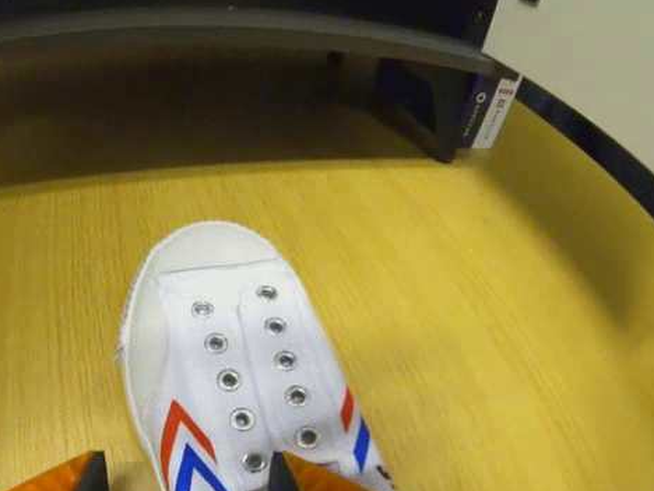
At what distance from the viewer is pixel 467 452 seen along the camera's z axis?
0.606 feet

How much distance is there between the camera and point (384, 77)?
0.443m

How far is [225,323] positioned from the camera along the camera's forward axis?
15.8cm

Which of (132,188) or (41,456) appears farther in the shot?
(132,188)

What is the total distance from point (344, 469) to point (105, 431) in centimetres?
9.4

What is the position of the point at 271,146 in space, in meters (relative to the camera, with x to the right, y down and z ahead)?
(-0.039, -0.086, 0.333)

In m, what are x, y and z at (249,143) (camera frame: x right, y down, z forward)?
(-0.055, -0.088, 0.328)

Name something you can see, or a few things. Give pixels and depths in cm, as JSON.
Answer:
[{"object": "white shoe", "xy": [242, 397], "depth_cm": 14.0}, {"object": "open shoe cabinet", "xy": [165, 34], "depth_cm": 19.7}]

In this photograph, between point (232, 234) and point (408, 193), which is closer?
point (232, 234)

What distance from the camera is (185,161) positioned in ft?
0.956

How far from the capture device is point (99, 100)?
336 mm

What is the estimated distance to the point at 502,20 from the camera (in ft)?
0.928

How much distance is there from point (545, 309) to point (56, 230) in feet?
1.038

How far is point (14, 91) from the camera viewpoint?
32.5 cm

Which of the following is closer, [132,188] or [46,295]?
[46,295]

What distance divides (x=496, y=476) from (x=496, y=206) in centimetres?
24.9

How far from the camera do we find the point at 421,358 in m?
0.219

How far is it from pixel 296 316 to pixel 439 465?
10.3cm
